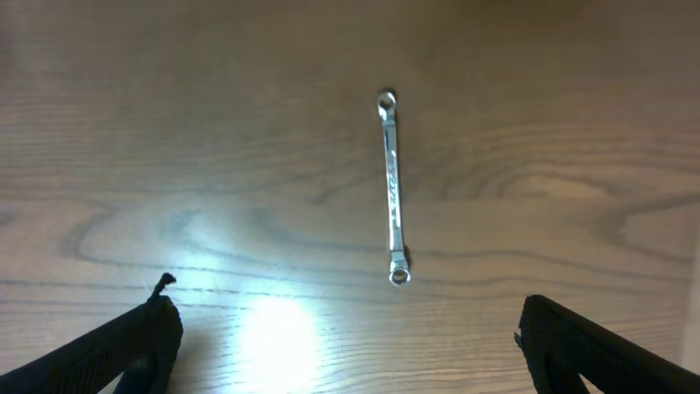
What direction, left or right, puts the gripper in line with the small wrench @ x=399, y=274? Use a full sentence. Aligning the TCP with the small wrench requires a shift to the right.
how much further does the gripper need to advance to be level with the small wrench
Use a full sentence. Looking down the gripper's axis, the fingertips are behind the small wrench by 185mm.
